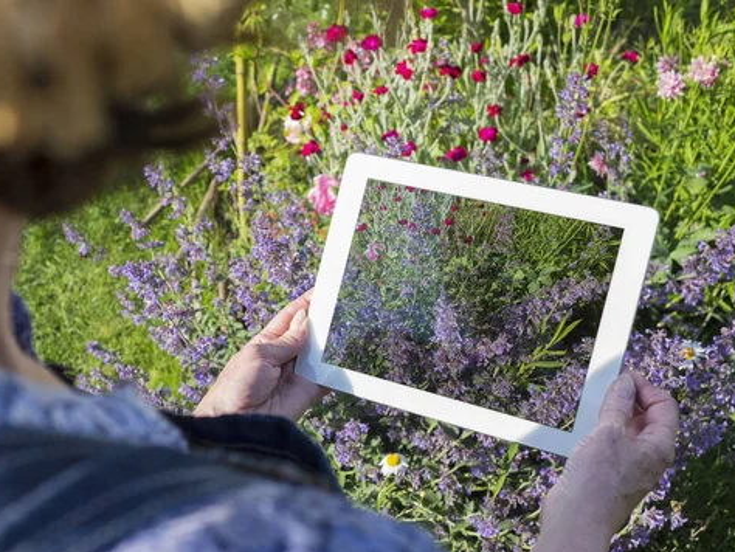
the white tablet_width:
24 cm
the white tablet distance to camera:
104 cm
